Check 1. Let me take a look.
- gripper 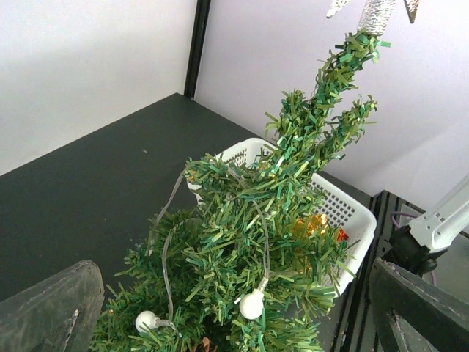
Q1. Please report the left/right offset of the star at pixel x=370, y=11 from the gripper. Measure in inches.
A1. right: 2.3

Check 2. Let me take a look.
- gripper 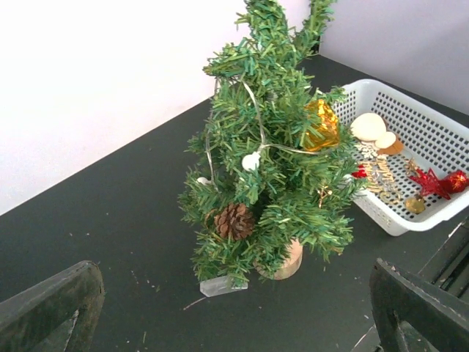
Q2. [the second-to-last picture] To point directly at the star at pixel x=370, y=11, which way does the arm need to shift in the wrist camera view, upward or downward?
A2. up

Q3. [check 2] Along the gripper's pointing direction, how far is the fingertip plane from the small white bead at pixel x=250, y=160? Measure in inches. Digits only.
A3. 6.5

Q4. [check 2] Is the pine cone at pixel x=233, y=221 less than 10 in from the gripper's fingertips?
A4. Yes

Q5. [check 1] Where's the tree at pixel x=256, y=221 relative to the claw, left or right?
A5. right

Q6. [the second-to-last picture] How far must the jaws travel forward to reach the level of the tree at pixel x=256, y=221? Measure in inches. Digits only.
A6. 3.3

